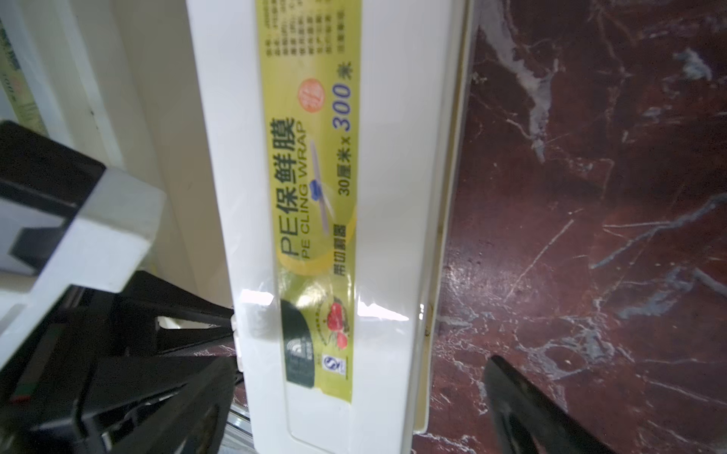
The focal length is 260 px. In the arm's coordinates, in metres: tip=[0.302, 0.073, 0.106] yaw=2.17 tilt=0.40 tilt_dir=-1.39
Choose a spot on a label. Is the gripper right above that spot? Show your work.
Label: pixel (309, 32)
Spot straight below the gripper: (360, 365)
Gap right in the picture ≈ -0.014 m
Gap up in the picture ≈ 0.100 m
Picture right, in the arm's axes = (cos(yaw), sin(yaw)) = (cos(2.17), sin(2.17)) = (-0.564, 0.826)
Picture up, in the arm's axes = (-sin(yaw), cos(yaw)) = (-0.826, -0.564)
Move = gap right × picture right + gap up × picture up = -0.014 × (-0.564, 0.826) + 0.100 × (-0.826, -0.564) = (-0.075, -0.068) m
Target = tip + move = (0.302, 0.073) + (-0.075, -0.068) = (0.227, 0.005) m
Length of the move = √((-0.075)² + (-0.068)²) = 0.101 m
Lined up (within 0.02 m)? 0.101 ≥ 0.02, so no
